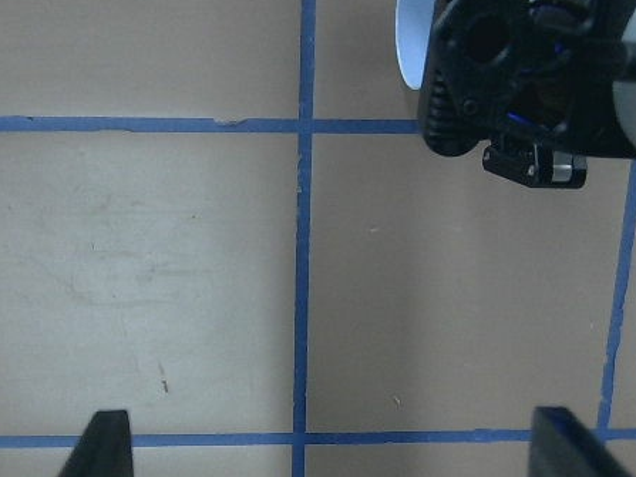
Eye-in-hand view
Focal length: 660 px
Tell me the distance between the camera and the point at (386,215). Answer in a sentence.
I'd say 18.8 inches.

how far is the point at (386,215) from the point at (94,395) in real life
Tell me briefly.
roughly 9.9 inches

I'd like the distance from the camera to the point at (454,417). Answer in a sentence.
I'd say 19.9 inches.

How far away from the viewer does the point at (376,217) sit? Tell me briefly.
Roughly 18.8 inches.

